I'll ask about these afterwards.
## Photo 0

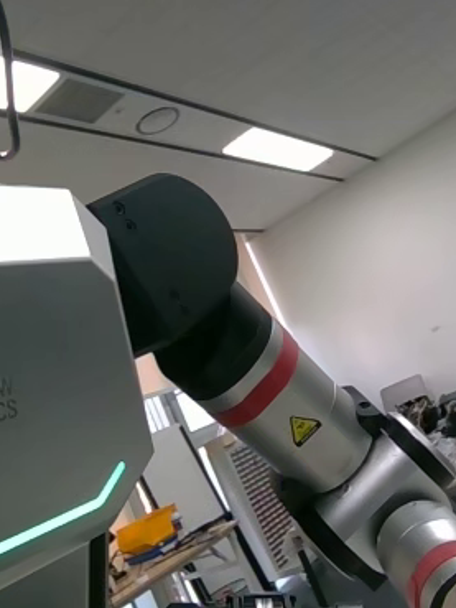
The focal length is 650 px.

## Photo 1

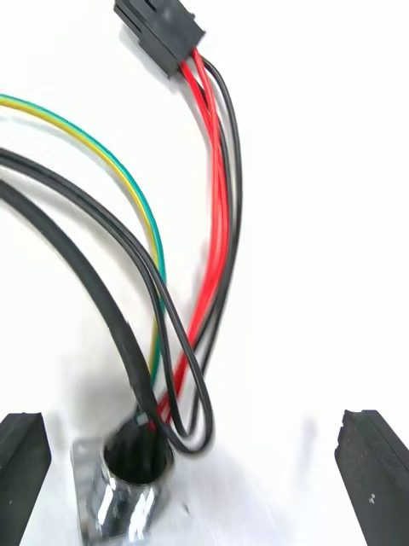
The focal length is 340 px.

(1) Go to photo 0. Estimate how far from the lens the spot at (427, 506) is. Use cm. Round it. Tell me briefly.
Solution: Roughly 46 centimeters.
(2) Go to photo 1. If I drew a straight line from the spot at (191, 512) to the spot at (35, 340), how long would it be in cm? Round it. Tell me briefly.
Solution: Approximately 9 centimeters.
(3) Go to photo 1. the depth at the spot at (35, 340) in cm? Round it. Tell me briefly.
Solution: Roughly 12 centimeters.
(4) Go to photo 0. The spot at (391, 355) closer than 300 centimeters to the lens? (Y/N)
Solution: N
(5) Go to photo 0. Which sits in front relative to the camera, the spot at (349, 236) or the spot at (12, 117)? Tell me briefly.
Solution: Should be the spot at (12, 117).
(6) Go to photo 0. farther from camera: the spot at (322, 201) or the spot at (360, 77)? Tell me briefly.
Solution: The spot at (322, 201) is more distant.
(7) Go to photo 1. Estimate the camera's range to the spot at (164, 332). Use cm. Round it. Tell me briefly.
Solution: 12 centimeters or so.
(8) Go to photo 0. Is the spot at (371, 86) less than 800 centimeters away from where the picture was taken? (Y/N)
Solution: Y
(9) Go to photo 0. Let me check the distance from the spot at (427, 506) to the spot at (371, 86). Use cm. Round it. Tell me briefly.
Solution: The distance is about 369 centimeters.
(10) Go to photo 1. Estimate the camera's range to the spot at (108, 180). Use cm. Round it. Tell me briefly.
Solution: It's 12 centimeters away.
